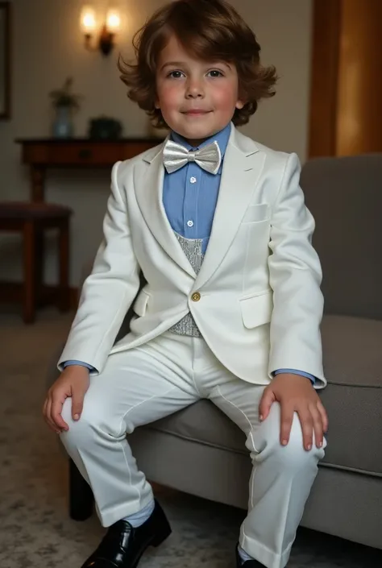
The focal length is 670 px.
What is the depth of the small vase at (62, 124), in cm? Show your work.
Opposite edges: (63, 106), (62, 138)
Actual size ≈ 18.4 cm
Size in the image = √((63 - 62)² + (138 - 106)²) = 32 px
Depth = focal length · actual size / size in the image = 670 · 18.4 / 32 = 385.2 cm
